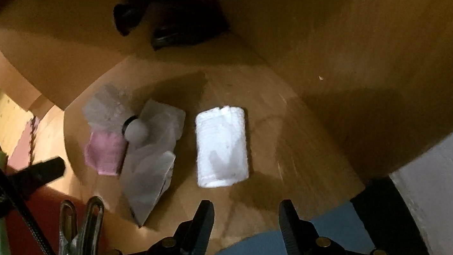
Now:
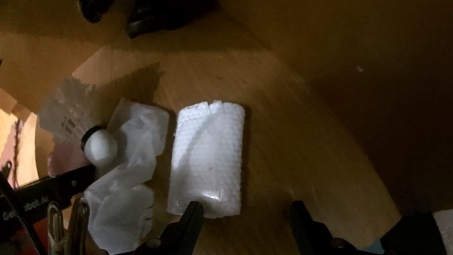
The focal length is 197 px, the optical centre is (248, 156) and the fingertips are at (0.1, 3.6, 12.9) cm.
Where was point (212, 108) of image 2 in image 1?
[223, 111]
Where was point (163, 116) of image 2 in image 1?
[181, 114]
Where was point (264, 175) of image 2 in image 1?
[261, 156]
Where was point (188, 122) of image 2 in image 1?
[205, 121]
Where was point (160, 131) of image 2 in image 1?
[179, 123]
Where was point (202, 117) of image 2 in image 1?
[215, 117]
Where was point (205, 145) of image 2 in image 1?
[218, 137]
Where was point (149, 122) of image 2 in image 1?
[171, 116]
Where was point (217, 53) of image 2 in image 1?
[227, 66]
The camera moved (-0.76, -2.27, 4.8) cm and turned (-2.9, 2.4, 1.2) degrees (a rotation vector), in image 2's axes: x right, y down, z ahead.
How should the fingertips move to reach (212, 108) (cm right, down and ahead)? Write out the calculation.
In image 1: (223, 111)
Lens distortion: small
Without the rotation = (223, 111) rotated by (2.9, -2.4, -1.2) degrees = (213, 101)
Parallax in y = 101 - 108 = -7 px, too small to triangulate
Depth: about 12.6 cm
Right of the camera = (x - centre x) * depth / focal length = (212 - 248) * 12.6 / 197 = -2.3 cm
Down from the camera = (y - centre y) * depth / focal length = (108 - 156) * 12.6 / 197 = -3.1 cm
Offset = (right, down, depth) - fingertips = (-2.3, -3.1, 12.6) - (0.1, 3.6, 12.9) = (-2.4, -6.7, -0.3) cm
Would closing now pinch that exact spot? no
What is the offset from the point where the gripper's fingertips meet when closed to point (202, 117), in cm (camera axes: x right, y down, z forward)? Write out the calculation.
In image 1: (215, 117)
Lens distortion: too large to triangulate
Depth: about 12.6 cm
Right of the camera: about -3.1 cm
Down from the camera: about -2.6 cm
Offset = (right, down, depth) - fingertips = (-3.1, -2.6, 12.6) - (0.1, 3.6, 12.9) = (-3.2, -6.2, -0.3) cm
Would closing now pinch that exact spot? no
